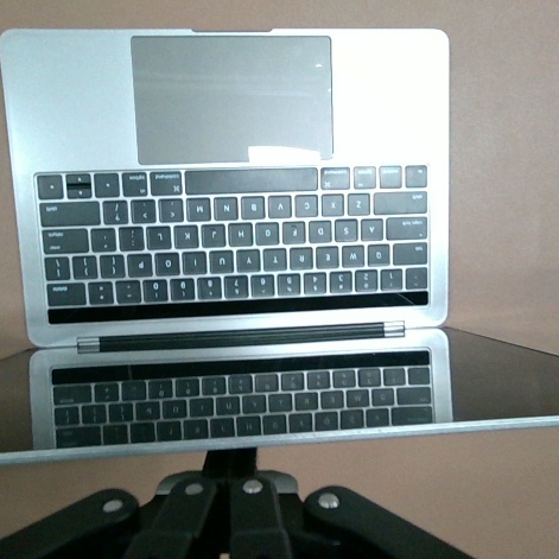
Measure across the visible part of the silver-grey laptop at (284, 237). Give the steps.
Physical size ≈ 30.1 cm
Edge pixels: (19, 238), (447, 237)
Size in pixels = √((447 - 19)² + (238 - 237)²) = 428 px
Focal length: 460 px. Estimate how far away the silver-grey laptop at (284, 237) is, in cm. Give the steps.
Depth = focal length · physical size / size in pixels = 460 · 30.1 / 428 = 32.4 cm
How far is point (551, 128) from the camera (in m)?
0.337
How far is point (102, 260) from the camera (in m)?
0.316
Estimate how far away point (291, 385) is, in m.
0.226
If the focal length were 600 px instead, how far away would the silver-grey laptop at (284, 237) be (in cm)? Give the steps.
Depth = focal length · physical size / size in pixels = 600 · 30.1 / 428 = 42.2 cm
